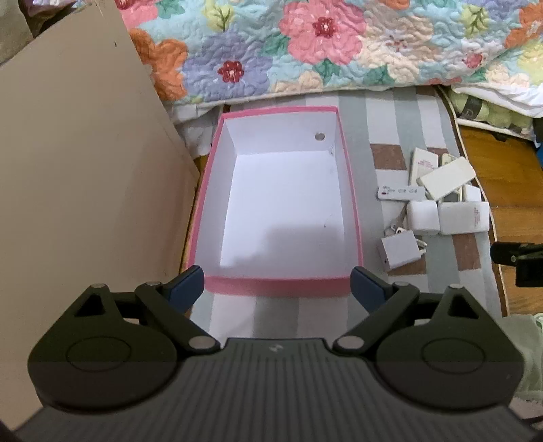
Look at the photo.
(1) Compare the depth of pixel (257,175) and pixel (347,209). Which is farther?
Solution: pixel (257,175)
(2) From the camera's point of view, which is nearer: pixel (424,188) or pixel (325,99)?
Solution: pixel (424,188)
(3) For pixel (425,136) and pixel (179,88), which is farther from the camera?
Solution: pixel (425,136)
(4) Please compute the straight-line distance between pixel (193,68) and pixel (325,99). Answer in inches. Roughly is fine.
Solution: 11
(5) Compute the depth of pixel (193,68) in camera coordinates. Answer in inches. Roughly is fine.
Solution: 15
